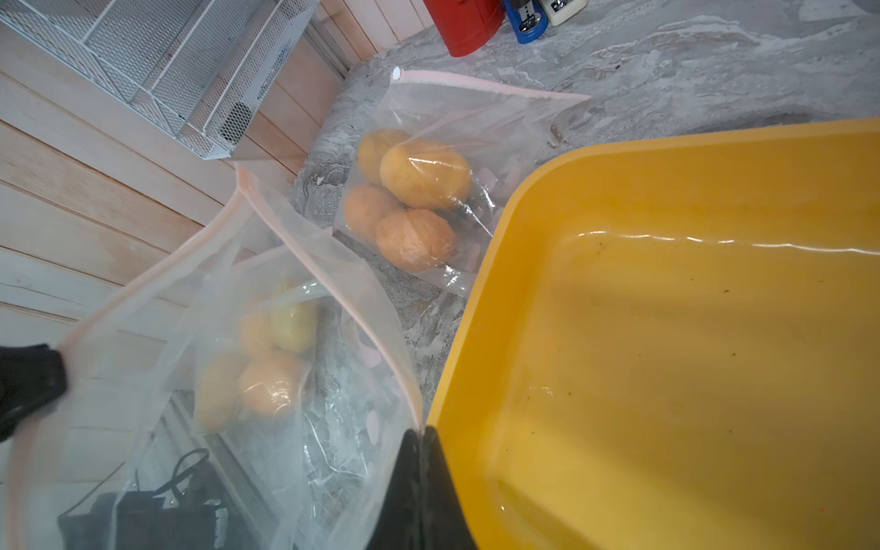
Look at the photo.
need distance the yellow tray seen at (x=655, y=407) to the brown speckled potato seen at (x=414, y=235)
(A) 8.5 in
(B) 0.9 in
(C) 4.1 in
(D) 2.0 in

(A)

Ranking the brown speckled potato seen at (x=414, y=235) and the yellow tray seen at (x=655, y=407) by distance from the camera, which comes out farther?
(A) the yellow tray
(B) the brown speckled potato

(B)

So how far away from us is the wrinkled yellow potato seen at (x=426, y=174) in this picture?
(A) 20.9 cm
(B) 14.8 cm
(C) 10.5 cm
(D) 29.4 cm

(D)

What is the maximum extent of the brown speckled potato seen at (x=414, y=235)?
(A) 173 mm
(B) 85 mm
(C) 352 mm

(B)

